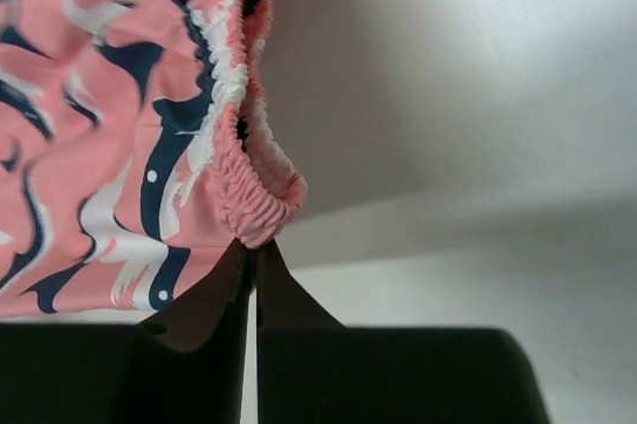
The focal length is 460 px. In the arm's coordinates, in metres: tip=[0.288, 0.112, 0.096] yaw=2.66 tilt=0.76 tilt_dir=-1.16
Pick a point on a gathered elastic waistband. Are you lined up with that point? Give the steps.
Gathered elastic waistband: at (264, 197)
Spot straight below the gripper: (376, 163)
Error right in the image ≈ 0.011 m, ignoring height (the point only appears left of the landing spot because of the viewpoint)
Error up in the image ≈ 0.023 m, ignoring height (the point only appears below the landing spot because of the viewpoint)
Image right, in the arm's axes = (cos(yaw), sin(yaw)) = (cos(2.66), sin(2.66)) = (-0.886, 0.463)
Image up, in the arm's axes = (-sin(yaw), cos(yaw)) = (-0.463, -0.886)
Move = error right · image right + error up · image up = 0.011 · (-0.886, 0.463) + 0.023 · (-0.463, -0.886) = (-0.020, -0.015) m
Goal = tip + move = (0.288, 0.112) + (-0.020, -0.015) = (0.268, 0.097) m
Length of the move = √((-0.020)² + (-0.015)²) = 0.025 m
Lined up (within 0.02 m)? 0.025 ≥ 0.02, so no
